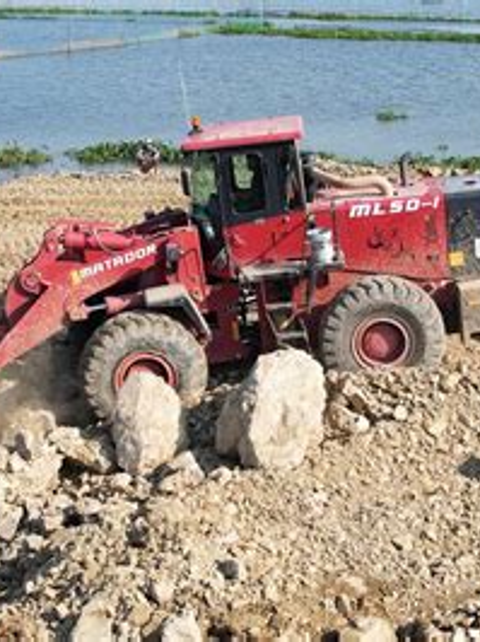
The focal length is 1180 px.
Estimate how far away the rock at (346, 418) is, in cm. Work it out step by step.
Opposite edges: (327, 407), (369, 430)
Physical size: about 37.8 cm
Size in the image = sqrt((369 - 327)^2 + (430 - 407)^2) = 48 px
Depth = focal length * physical size / size in the image = 1180 * 37.8 / 48 = 929.2 cm
